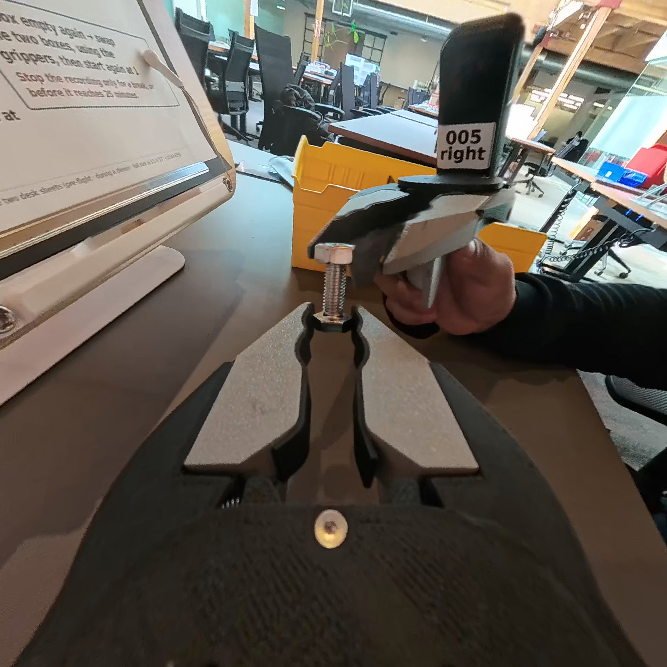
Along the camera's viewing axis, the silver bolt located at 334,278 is 11.8 cm out.
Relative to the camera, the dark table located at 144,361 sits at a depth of 20.4 cm.
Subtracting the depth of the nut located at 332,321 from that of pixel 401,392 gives -4.1 cm.
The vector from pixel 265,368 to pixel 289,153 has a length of 210.8 cm.
